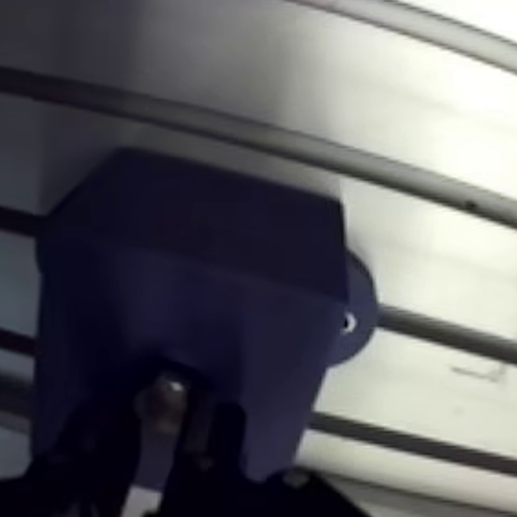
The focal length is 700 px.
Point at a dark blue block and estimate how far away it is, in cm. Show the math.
Location: (190, 253)
Edges: (42, 295), (339, 331)
Size in the image = √((339 − 42)² + (331 − 295)²) = 299 px
Physical size ≈ 7.3 cm
Distance from the camera = focal length × physical size / size in the image = 700 × 7.3 / 299 = 17.1 cm
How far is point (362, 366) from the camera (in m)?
0.254
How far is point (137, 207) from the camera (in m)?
0.176
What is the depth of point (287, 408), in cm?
17.7
